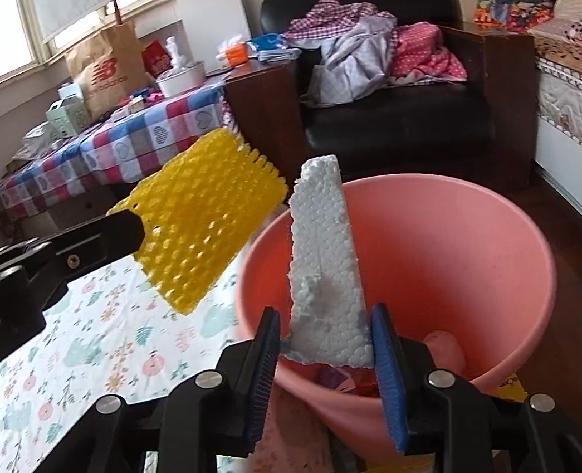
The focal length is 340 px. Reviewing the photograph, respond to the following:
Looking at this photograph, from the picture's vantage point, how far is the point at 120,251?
131mm

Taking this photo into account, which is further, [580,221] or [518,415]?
[580,221]

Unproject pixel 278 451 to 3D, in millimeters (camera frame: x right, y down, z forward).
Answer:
(-11, 141, 195)

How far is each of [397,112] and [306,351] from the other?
90.5cm

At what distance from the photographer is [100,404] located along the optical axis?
0.223 feet

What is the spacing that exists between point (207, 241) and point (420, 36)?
109.9 cm

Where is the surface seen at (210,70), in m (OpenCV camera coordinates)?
(-0.367, -0.721, 1.357)

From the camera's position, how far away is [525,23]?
90.1 cm

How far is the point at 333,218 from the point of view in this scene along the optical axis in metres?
0.145

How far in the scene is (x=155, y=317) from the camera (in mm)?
301

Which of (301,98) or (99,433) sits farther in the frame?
(301,98)

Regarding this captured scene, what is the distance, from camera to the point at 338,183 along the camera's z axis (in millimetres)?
156

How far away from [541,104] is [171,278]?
1113 millimetres

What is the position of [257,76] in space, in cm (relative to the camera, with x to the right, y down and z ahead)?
(-9.6, -41.9, 83.1)

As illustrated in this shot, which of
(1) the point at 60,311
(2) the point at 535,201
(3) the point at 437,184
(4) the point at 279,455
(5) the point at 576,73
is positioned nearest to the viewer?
(4) the point at 279,455

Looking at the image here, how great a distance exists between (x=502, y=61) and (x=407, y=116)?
33.5 cm

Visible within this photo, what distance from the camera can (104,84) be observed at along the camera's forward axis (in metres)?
1.185

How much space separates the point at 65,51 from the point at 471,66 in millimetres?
2035

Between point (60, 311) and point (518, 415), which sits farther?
point (60, 311)

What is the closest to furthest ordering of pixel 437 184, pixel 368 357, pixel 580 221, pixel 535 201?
pixel 368 357
pixel 437 184
pixel 580 221
pixel 535 201

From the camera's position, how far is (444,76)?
944 millimetres

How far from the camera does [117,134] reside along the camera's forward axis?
0.969 metres

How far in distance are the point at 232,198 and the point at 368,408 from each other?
0.117m
